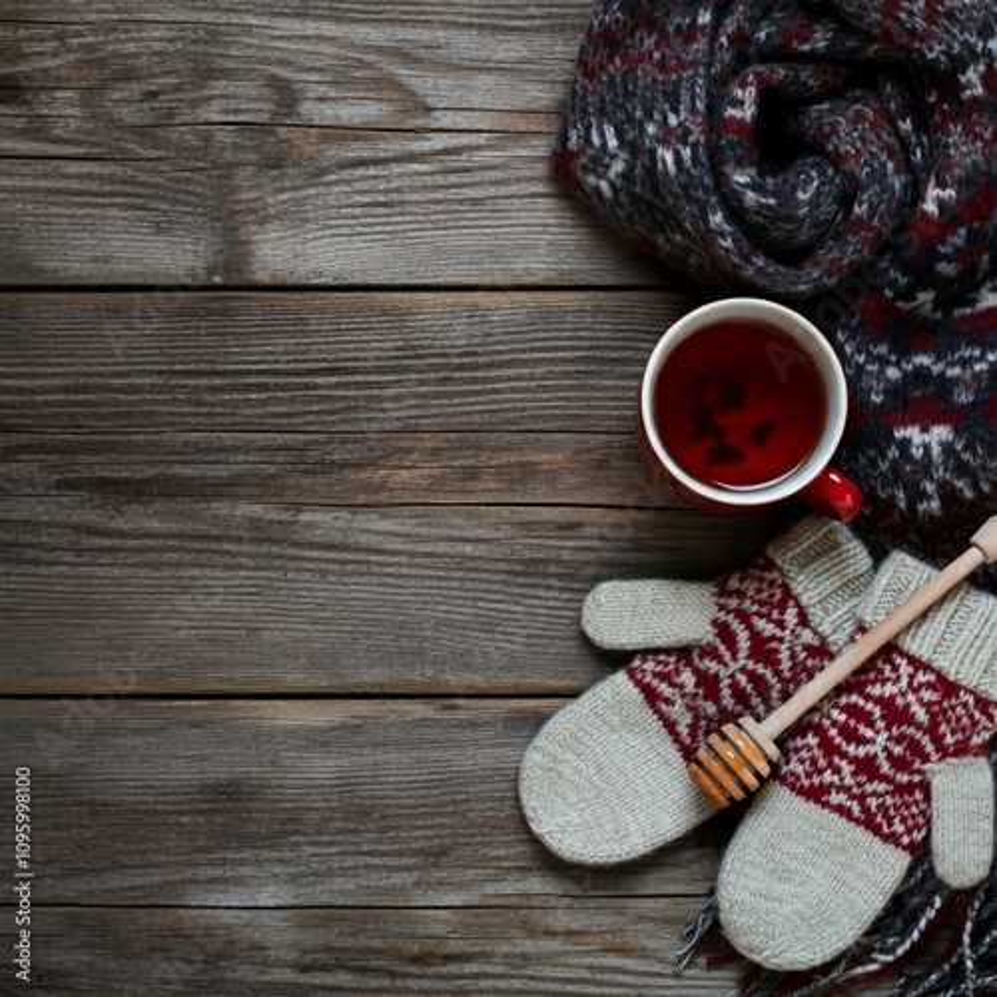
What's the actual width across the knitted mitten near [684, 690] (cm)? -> Around 9.3 cm
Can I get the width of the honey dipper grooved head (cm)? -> Around 3.5 cm
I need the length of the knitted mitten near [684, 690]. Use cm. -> Around 21.9 cm
